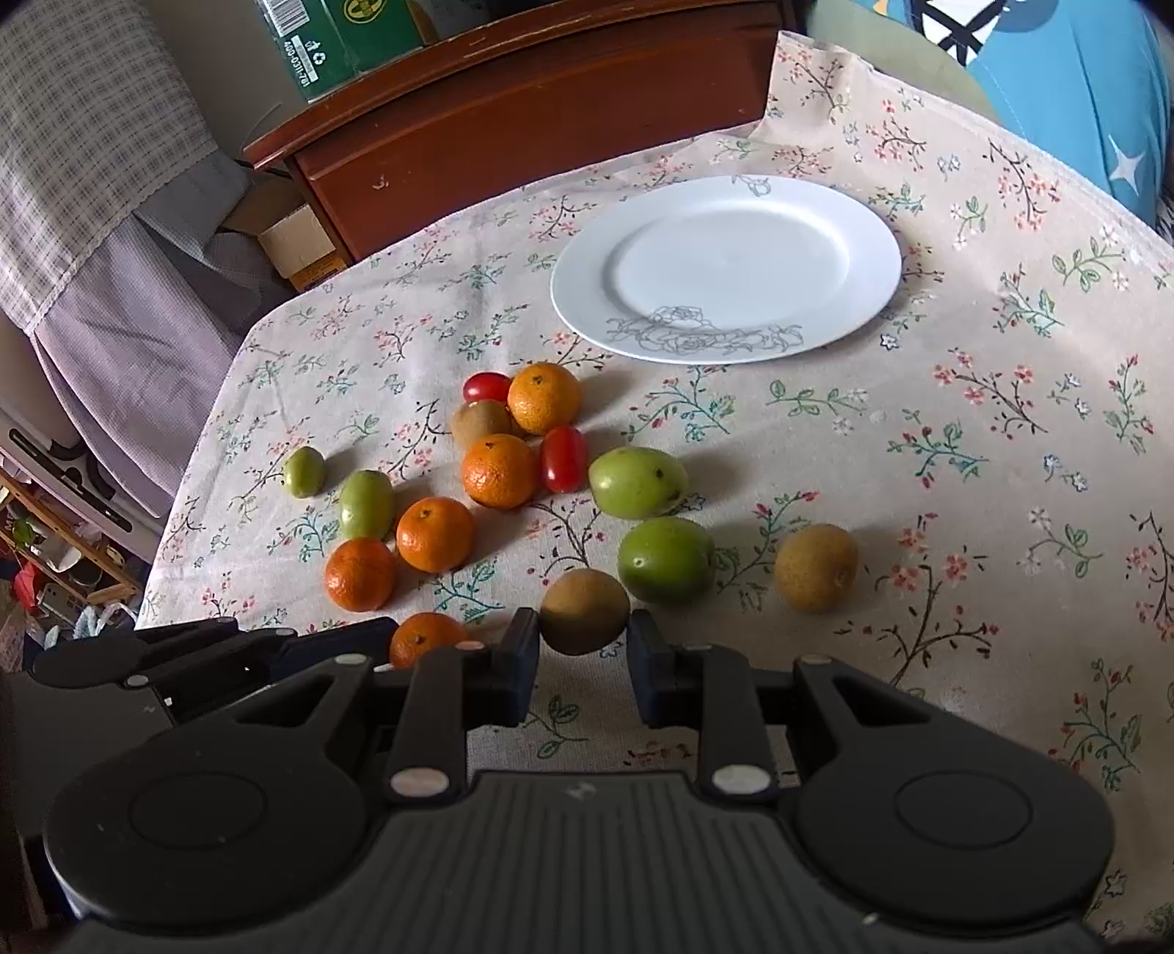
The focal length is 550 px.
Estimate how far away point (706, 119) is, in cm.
37.7
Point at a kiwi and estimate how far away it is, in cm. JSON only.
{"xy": [585, 610], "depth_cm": 13.8}
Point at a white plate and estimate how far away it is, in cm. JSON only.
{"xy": [731, 269], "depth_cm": 28.6}
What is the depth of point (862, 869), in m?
0.039
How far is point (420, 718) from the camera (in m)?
0.071
